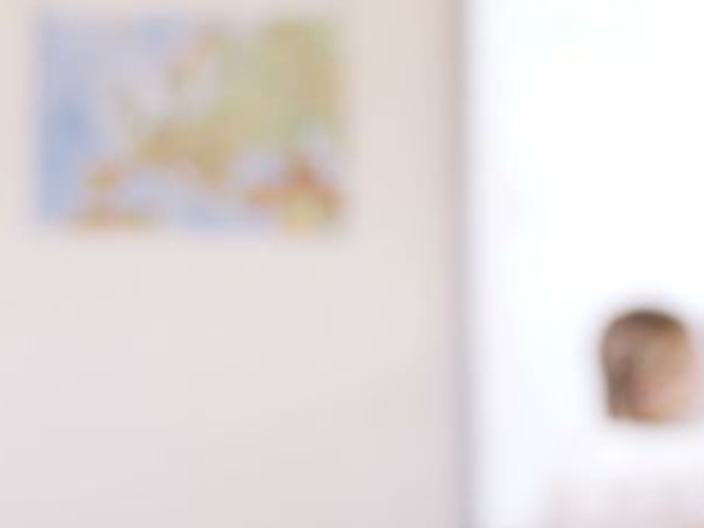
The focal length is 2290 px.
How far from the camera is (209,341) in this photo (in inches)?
168

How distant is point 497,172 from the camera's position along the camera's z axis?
13.4 feet

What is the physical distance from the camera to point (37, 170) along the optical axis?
4.35 meters

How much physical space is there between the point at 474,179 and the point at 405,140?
16 cm

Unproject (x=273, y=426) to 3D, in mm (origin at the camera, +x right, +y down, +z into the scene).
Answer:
(-143, 298, 4249)

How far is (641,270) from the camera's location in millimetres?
4027

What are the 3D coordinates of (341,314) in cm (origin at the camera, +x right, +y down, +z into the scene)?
(-2, 9, 420)

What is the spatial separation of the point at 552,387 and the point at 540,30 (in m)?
0.63

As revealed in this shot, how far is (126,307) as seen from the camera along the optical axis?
4.31 meters

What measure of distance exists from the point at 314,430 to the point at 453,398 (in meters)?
0.27

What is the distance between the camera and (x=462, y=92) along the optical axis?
4.10m

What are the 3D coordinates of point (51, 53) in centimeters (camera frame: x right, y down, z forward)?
(-55, -39, 433)

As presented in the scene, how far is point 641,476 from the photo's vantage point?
12.3 ft

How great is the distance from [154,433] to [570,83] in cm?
101

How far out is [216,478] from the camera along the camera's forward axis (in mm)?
4281

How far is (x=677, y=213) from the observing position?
158 inches

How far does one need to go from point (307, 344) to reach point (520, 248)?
441 millimetres

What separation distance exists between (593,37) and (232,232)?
76cm
